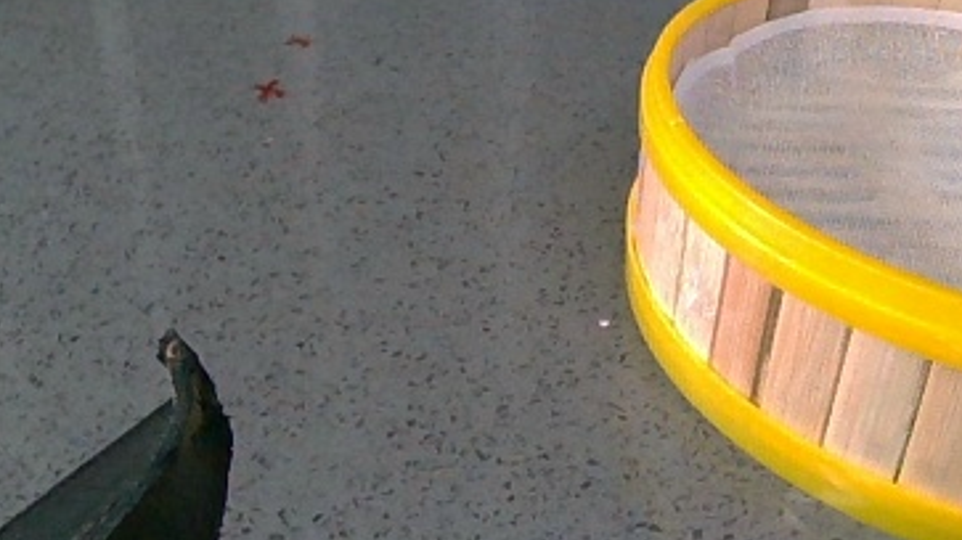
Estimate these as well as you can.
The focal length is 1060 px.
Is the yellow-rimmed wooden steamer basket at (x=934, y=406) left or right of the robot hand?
Right, judging by the image.
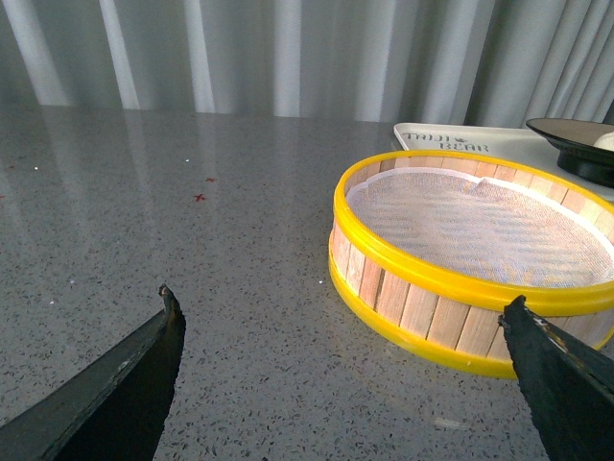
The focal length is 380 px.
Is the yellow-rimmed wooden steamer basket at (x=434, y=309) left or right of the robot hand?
Right, judging by the image.
